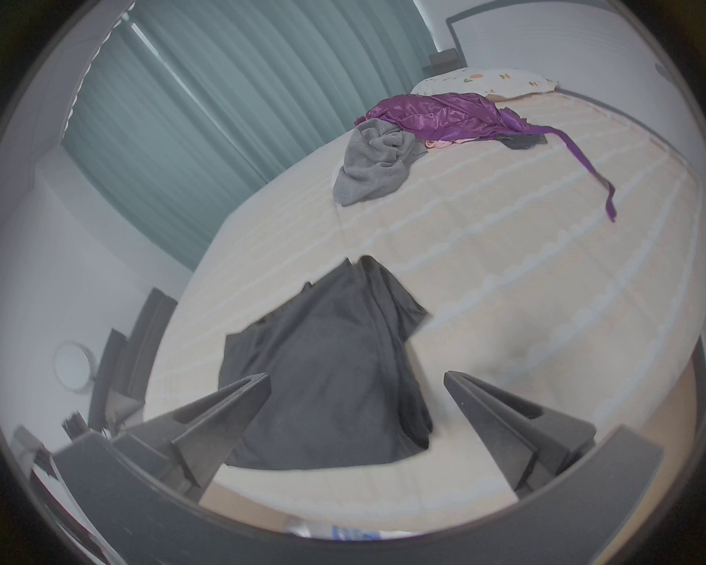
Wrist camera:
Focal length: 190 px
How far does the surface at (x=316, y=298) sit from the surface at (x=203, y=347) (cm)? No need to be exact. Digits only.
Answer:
36
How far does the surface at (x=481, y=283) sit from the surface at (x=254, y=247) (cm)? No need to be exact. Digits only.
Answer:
57
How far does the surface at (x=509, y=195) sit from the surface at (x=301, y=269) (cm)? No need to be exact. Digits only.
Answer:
35
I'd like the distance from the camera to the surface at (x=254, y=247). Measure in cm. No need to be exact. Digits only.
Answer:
53
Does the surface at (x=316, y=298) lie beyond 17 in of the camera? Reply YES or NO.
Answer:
NO.
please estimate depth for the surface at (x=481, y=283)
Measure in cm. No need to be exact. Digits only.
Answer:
17
